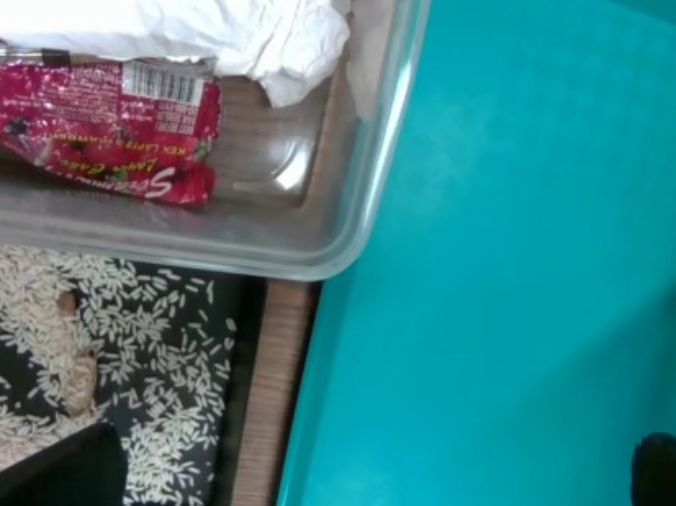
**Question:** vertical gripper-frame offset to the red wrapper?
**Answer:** up: 1.1 inches

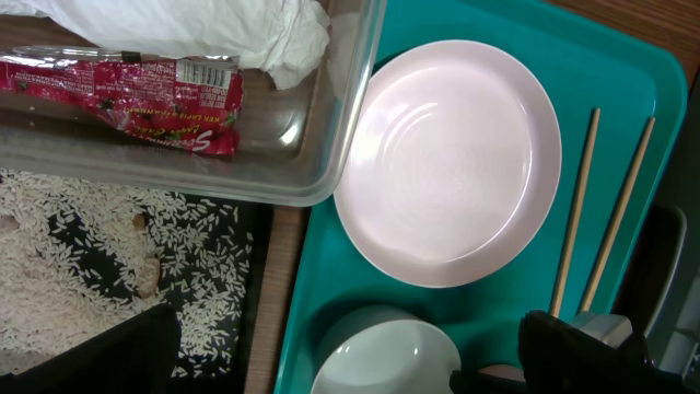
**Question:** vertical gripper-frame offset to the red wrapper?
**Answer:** up: 1.2 inches

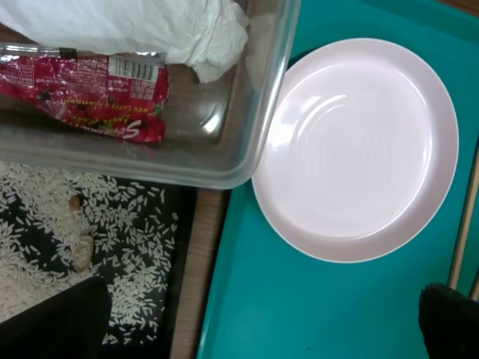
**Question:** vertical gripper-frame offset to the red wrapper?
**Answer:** up: 1.1 inches

